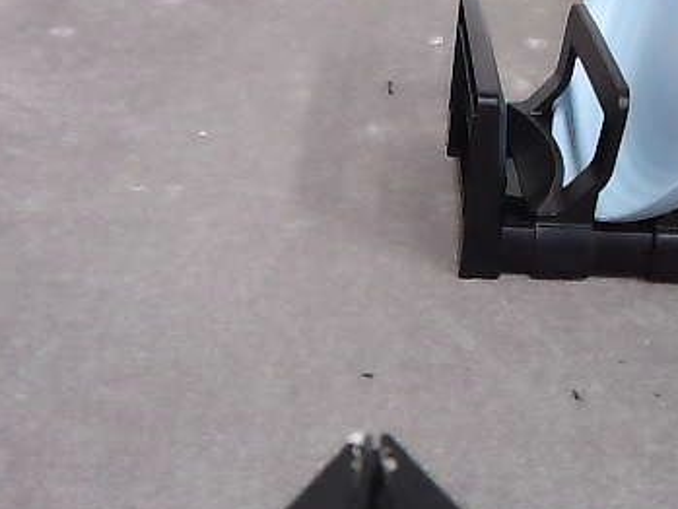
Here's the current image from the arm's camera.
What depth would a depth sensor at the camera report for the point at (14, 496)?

10.4 in

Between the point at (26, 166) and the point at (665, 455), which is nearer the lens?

The point at (665, 455)

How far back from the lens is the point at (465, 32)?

15.1 in

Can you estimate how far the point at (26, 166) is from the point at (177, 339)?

6.1 in

